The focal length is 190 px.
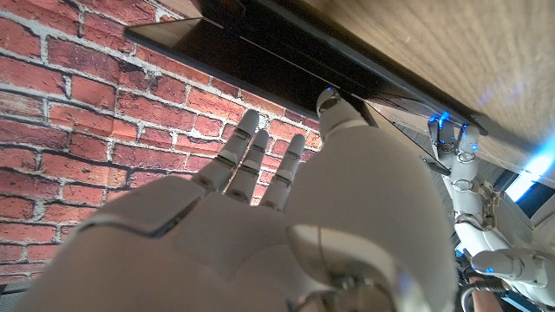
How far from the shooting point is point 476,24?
6.9cm

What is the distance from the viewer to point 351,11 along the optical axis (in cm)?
9.9

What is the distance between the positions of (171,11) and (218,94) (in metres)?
0.209

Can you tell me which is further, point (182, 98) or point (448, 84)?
point (182, 98)

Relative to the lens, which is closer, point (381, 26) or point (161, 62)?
point (381, 26)

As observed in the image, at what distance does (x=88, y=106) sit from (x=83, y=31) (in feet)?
0.527

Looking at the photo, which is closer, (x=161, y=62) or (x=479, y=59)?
(x=479, y=59)

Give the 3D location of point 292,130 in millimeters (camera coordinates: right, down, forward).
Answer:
(48, -124, 800)

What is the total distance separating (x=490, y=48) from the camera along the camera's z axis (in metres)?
0.078

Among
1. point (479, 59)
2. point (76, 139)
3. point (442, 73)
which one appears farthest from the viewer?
point (76, 139)

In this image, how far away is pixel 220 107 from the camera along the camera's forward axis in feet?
2.073

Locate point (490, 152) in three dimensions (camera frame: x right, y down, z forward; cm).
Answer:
(39.9, -1.9, 36.7)

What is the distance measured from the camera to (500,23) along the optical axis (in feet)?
0.210

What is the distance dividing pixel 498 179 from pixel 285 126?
169.0cm

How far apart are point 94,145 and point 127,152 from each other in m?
0.072

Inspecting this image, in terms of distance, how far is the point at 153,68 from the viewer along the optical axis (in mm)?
515

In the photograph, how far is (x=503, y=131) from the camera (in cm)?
19.2

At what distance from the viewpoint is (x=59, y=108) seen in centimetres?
48.1

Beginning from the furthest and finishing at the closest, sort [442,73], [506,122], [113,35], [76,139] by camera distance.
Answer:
[76,139]
[113,35]
[506,122]
[442,73]

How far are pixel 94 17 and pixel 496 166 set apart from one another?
2222 millimetres

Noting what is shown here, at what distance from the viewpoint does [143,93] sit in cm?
52.9

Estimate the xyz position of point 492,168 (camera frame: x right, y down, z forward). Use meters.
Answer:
(1.540, 0.039, 1.406)

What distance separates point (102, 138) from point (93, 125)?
36 millimetres
